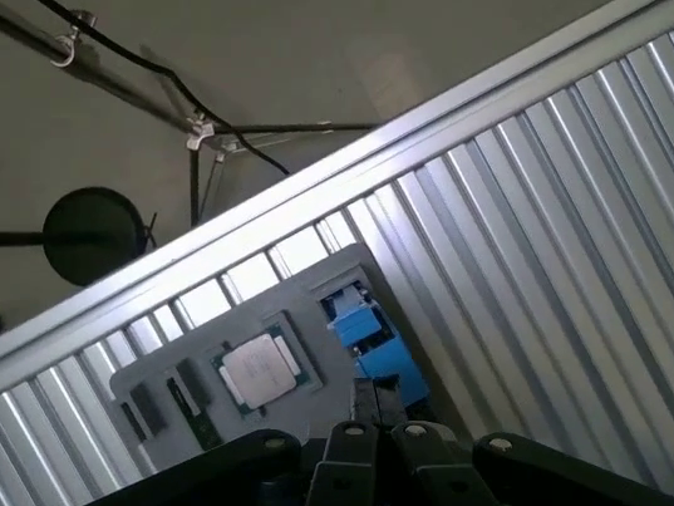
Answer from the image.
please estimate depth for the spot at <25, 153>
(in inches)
About 45.7 in.
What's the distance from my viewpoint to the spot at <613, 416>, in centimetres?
About 35.1 cm.
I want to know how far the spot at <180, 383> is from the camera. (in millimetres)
About 323 mm.
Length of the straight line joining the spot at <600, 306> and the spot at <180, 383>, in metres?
About 0.294 m.
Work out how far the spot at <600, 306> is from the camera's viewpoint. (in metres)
About 0.347 m.
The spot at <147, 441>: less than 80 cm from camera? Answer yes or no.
Yes.
